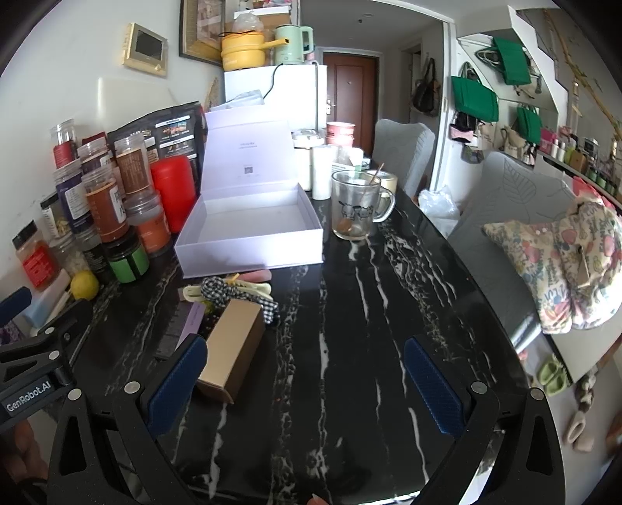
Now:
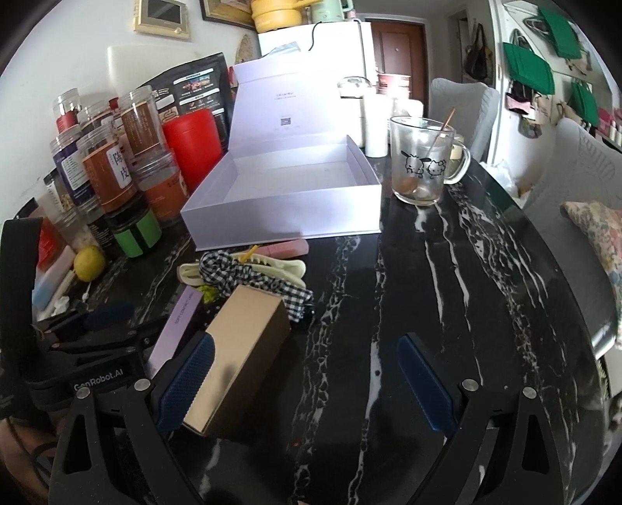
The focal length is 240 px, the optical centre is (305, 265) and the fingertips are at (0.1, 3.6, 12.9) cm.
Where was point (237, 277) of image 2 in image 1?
[228, 294]
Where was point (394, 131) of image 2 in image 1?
[334, 184]
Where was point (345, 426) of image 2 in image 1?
[308, 385]
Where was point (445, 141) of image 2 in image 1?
[373, 191]
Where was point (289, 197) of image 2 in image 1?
[256, 239]
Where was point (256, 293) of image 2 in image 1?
[245, 303]
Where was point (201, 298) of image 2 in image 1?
[205, 310]
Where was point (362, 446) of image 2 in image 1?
[322, 396]
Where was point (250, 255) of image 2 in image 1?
[233, 280]
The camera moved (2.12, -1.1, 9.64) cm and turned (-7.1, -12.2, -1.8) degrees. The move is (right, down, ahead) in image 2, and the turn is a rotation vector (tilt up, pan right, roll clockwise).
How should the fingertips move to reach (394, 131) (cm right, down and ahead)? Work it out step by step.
Match in image 1: (334, 184)
Lens distortion: too large to triangulate
Estimated depth ~ 23.9 cm
Right of the camera ~ 10.5 cm
Down from the camera ~ -16.0 cm
Offset = (right, down, depth) - fingertips = (10.5, -16.0, 23.9) - (0.1, 3.6, 12.9) = (10.4, -19.6, 11.0) cm
Is that point where the fingertips would close? no
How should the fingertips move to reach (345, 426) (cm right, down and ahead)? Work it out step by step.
Match in image 1: (308, 385)
Lens distortion: too large to triangulate
Estimated depth ~ 12.6 cm
Right of the camera ~ 2.5 cm
Down from the camera ~ 10.2 cm
Offset = (right, down, depth) - fingertips = (2.5, 10.2, 12.6) - (0.1, 3.6, 12.9) = (2.4, 6.6, -0.3) cm
Is that point where the fingertips would close? no
